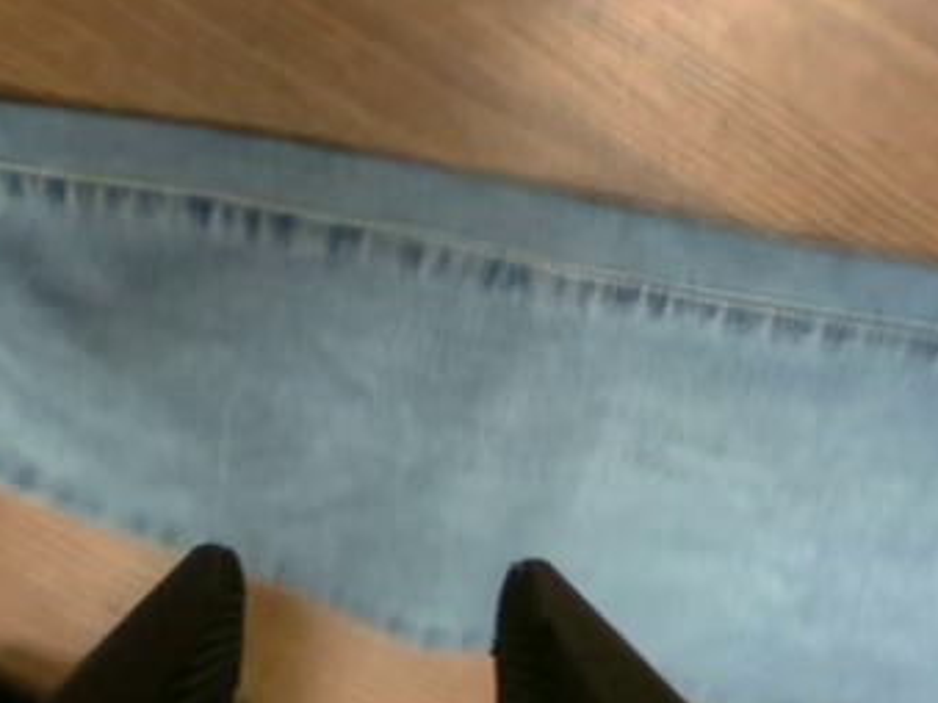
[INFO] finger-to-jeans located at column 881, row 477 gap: 10.2 inches
